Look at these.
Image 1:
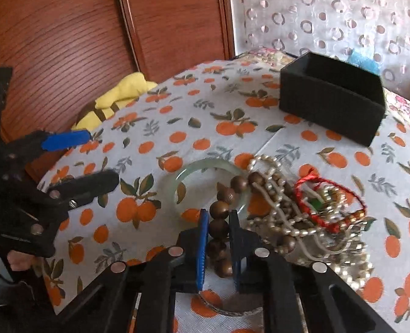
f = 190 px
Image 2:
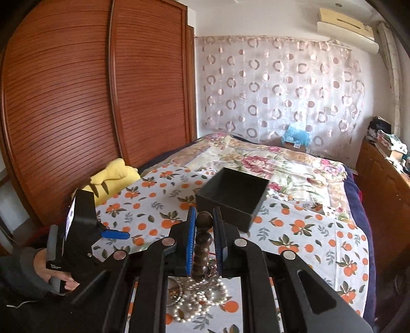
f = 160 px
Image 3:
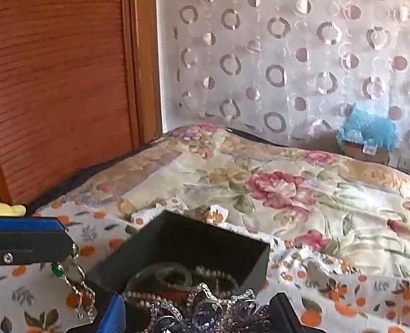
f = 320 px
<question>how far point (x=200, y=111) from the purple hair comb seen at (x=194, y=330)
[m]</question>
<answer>approximately 2.274 meters</answer>
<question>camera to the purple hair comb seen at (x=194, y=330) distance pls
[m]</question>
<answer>approximately 0.097 meters</answer>
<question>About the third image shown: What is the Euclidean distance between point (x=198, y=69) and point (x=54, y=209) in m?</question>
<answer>approximately 1.905 meters</answer>
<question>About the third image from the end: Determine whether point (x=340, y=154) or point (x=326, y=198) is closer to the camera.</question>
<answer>point (x=326, y=198)</answer>
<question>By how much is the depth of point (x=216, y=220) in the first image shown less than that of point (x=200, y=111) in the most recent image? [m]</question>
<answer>2.208 meters</answer>
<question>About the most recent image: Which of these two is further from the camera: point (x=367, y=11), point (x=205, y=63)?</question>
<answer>point (x=205, y=63)</answer>
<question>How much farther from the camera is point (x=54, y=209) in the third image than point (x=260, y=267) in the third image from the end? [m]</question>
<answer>0.396 meters</answer>
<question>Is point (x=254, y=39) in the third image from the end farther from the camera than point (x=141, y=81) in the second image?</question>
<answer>yes</answer>
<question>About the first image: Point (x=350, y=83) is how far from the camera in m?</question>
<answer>approximately 0.201 meters</answer>
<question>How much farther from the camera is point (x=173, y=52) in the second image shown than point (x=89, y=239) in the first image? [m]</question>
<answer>0.837 meters</answer>
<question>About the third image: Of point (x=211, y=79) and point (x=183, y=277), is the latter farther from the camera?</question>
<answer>no</answer>
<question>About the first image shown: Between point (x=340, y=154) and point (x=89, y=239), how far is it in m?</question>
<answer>approximately 0.267 meters</answer>
